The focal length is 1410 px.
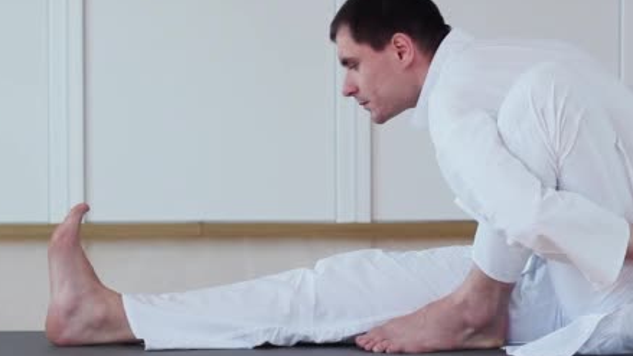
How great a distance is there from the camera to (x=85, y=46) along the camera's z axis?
17.6ft

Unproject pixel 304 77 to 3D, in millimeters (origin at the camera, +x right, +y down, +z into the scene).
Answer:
(-44, -387, 5418)

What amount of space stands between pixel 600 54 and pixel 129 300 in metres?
3.34

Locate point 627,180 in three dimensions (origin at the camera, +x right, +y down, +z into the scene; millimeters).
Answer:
(524, 5, 2364)

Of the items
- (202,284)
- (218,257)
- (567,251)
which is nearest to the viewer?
(567,251)

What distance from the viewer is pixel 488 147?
226 cm

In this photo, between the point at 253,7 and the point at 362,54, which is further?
the point at 253,7

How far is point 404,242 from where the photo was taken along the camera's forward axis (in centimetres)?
512

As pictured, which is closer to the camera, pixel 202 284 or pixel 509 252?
pixel 509 252

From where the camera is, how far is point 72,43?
5331 millimetres

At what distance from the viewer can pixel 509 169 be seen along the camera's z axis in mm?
2242

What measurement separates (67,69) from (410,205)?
1408 millimetres

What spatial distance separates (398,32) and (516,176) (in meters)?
0.42

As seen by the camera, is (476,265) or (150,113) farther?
(150,113)

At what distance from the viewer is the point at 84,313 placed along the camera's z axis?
2.55 meters

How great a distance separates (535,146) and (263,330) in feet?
2.04

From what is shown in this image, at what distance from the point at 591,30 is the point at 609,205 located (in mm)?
3235

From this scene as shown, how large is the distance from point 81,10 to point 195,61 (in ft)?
1.53

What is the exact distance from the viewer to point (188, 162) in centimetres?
541

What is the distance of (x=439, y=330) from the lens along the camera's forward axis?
2.52m

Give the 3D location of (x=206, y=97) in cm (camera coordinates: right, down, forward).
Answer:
(-42, -31, 540)

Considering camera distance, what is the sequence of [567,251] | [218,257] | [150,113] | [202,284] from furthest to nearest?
[150,113] > [218,257] > [202,284] > [567,251]

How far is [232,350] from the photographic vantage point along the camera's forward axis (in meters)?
2.56
